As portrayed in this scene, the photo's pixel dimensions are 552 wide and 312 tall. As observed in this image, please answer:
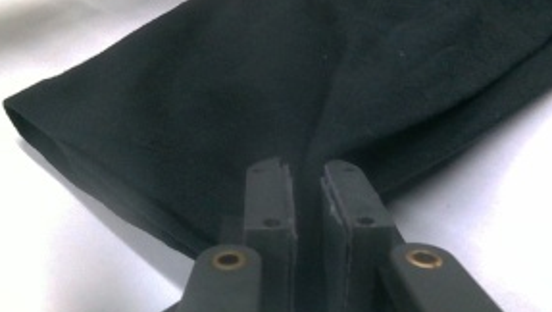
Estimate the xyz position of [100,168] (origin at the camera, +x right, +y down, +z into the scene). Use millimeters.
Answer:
(-68, 5, 161)

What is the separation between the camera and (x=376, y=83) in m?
0.17

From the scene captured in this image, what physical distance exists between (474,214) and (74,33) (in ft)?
0.78

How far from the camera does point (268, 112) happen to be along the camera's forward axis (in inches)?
6.60

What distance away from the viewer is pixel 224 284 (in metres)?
0.06

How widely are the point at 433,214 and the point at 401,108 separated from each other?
0.147ft

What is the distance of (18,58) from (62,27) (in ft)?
0.11

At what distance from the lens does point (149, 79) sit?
0.18 m

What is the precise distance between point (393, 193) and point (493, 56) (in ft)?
0.27

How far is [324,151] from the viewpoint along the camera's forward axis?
0.472 feet

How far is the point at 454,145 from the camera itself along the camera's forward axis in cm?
15.8

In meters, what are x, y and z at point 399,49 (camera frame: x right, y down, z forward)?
(0.053, -0.046, 0.182)

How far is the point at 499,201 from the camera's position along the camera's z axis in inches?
5.80

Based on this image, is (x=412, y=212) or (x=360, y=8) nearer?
(x=412, y=212)

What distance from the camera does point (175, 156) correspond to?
15.9 centimetres

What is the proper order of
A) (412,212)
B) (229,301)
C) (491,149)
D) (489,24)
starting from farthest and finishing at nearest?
(489,24)
(491,149)
(412,212)
(229,301)

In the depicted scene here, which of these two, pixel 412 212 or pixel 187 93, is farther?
pixel 187 93

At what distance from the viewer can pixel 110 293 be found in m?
0.14

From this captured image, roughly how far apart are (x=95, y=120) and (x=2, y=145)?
58mm

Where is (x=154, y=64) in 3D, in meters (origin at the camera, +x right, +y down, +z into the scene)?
(-0.056, -0.042, 0.192)

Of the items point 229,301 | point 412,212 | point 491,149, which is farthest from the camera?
point 491,149

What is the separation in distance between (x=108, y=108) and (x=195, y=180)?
0.190ft

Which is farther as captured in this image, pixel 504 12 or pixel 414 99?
pixel 504 12
